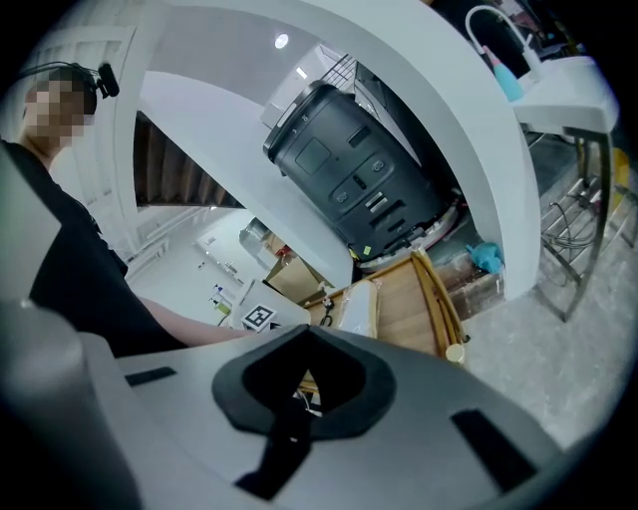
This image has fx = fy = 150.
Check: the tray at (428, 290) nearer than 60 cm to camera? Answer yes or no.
Yes
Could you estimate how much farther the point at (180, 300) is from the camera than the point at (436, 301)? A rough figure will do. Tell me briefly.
Approximately 184 cm.
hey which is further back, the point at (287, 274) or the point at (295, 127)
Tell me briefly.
The farther one is the point at (287, 274).
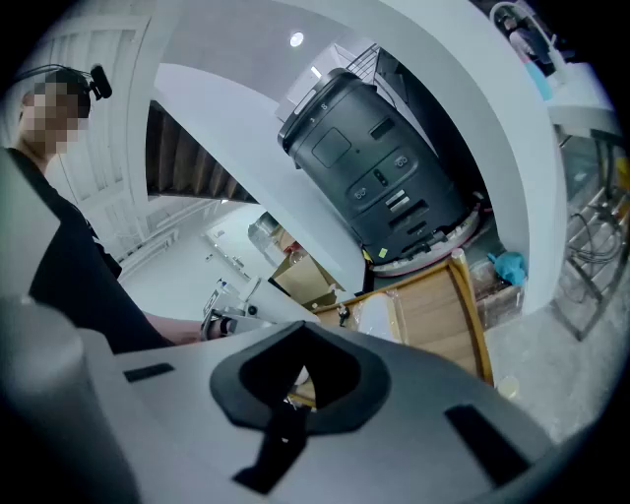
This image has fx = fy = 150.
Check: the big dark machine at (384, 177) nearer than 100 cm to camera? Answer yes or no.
Yes
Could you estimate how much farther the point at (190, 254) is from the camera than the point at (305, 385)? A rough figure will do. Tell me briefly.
Approximately 213 cm.
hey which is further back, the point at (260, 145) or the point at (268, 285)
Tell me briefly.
The farther one is the point at (260, 145).
